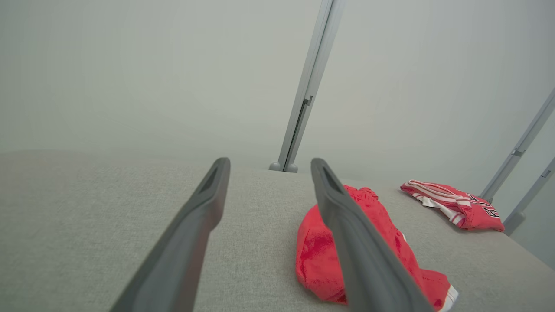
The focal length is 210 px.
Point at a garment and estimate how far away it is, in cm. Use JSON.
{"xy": [469, 211], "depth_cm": 41.7}
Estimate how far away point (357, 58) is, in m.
0.662
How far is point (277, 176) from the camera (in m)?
0.458
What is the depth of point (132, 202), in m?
0.291
